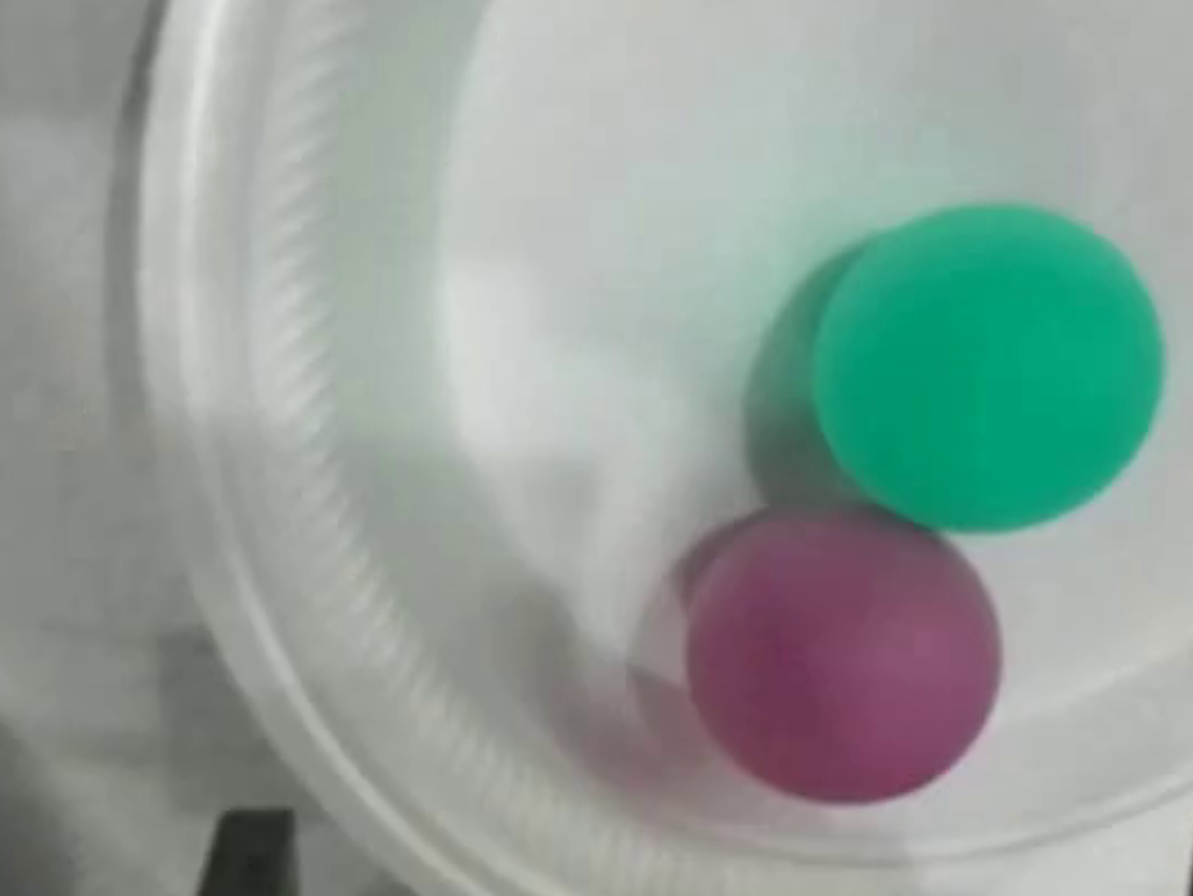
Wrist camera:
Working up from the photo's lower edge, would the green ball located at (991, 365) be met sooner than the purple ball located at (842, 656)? no
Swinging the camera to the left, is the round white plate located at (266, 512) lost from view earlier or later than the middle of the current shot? later
